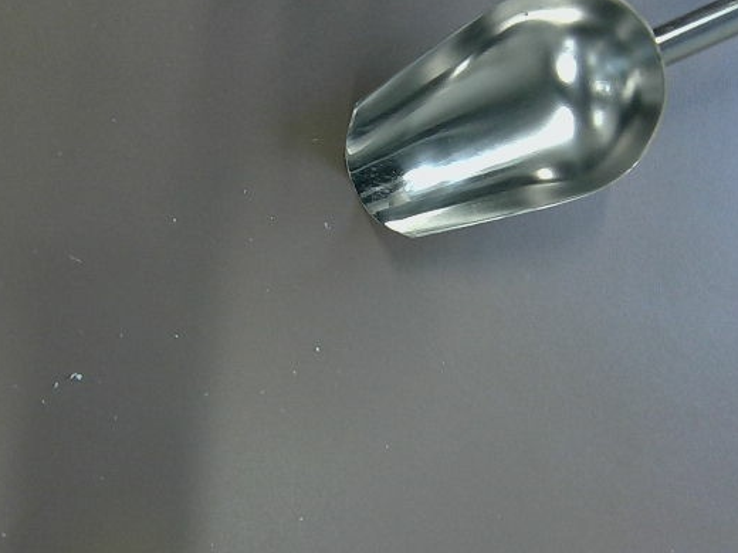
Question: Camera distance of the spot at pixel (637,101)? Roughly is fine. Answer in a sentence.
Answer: Looking through the camera, the spot at pixel (637,101) is about 31 centimetres away.

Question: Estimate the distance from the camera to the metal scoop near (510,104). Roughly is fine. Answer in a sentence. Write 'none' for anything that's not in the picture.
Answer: Relative to the camera, the metal scoop near (510,104) sits at a depth of 31 centimetres.

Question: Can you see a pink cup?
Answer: nope

